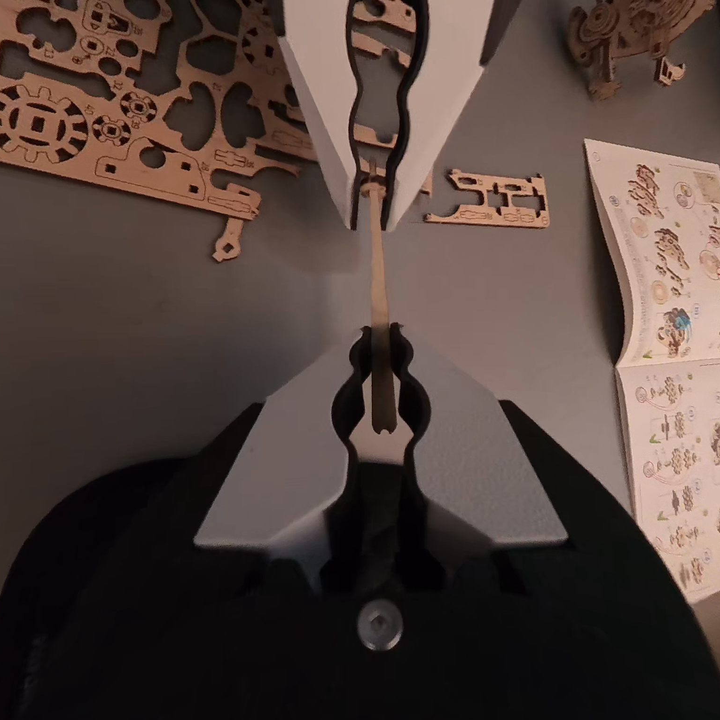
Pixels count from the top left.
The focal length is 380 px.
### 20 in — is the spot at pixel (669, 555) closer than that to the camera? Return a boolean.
True

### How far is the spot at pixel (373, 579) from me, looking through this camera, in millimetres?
154 mm, roughly.

